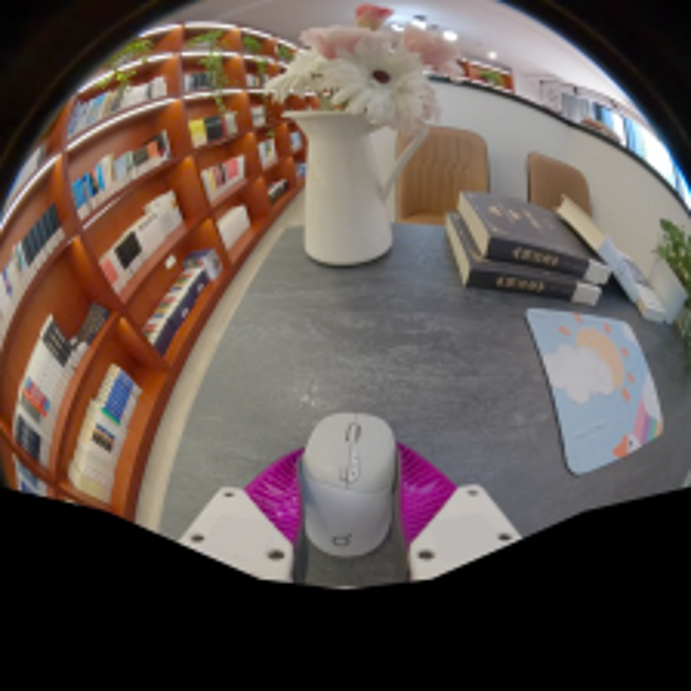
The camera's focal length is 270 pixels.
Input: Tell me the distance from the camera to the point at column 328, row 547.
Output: 122 mm
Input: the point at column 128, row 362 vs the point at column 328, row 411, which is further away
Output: The point at column 128, row 362
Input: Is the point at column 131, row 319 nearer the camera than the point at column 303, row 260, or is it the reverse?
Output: The point at column 303, row 260
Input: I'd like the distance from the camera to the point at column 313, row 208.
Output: 308 mm
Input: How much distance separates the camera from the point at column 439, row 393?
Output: 220 mm
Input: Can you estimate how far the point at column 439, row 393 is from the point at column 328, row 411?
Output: 96 mm
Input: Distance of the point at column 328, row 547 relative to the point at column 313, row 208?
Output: 345 mm
